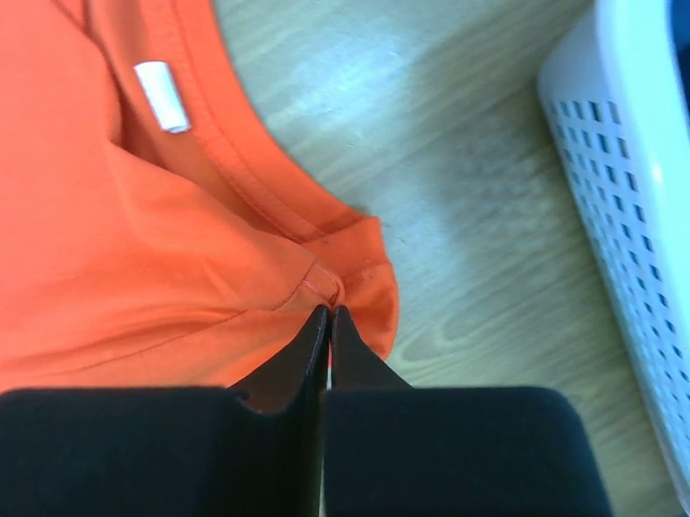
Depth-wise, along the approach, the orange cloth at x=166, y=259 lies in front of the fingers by 0.039 m.
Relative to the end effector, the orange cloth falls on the left.
